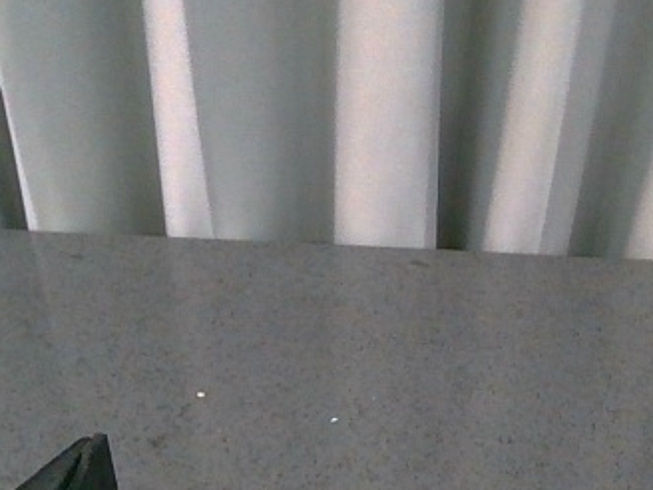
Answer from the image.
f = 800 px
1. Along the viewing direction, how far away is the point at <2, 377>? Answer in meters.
The point at <2, 377> sits about 0.522 m away.
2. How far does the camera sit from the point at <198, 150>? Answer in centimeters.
I'd estimate 64.1 cm.
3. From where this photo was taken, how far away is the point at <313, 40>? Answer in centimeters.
The depth is 62.7 cm.
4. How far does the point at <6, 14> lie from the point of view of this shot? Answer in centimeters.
Estimated at 59.9 cm.
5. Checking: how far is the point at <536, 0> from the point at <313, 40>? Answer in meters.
Close to 0.170 m.
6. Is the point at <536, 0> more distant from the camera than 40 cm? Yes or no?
Yes.
